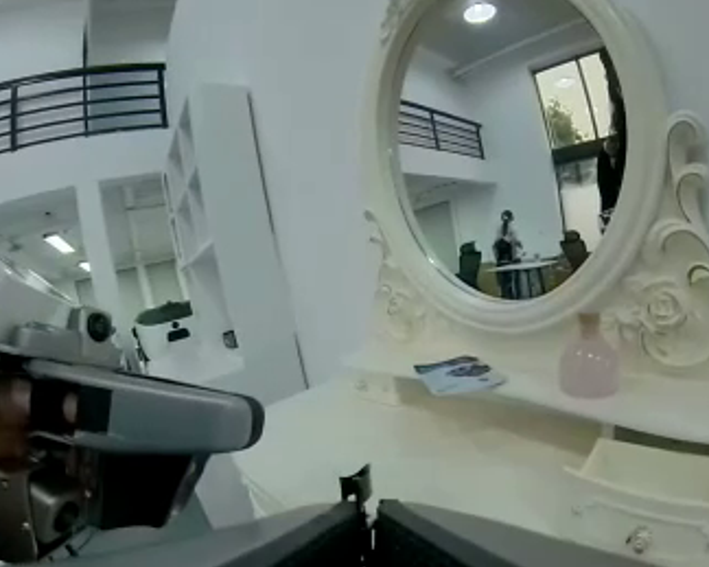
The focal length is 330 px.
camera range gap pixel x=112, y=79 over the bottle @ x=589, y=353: 250 centimeters
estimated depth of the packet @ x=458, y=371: 51 centimeters
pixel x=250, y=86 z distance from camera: 132 centimeters
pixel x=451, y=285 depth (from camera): 62 centimeters
